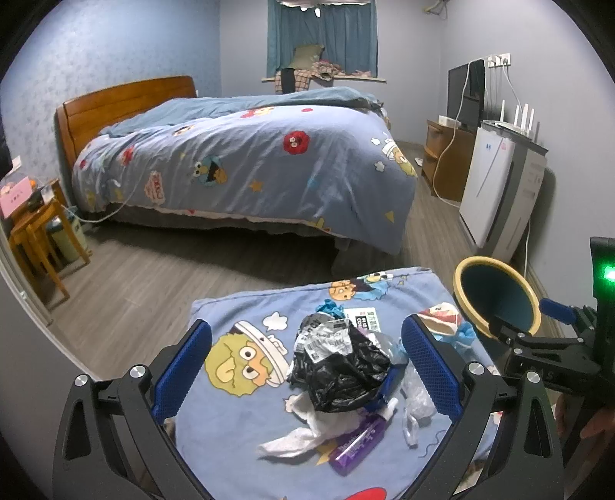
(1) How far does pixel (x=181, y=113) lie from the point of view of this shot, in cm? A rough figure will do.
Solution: Roughly 113 cm.
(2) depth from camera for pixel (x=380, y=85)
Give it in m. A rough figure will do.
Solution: Roughly 2.33 m.
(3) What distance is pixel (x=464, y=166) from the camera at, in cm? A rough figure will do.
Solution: Roughly 123 cm.
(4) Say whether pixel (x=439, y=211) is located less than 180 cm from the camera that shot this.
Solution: Yes.
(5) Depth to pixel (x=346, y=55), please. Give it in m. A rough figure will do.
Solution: Roughly 2.47 m.
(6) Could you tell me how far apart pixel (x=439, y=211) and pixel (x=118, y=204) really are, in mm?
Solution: Roughly 1869 mm.
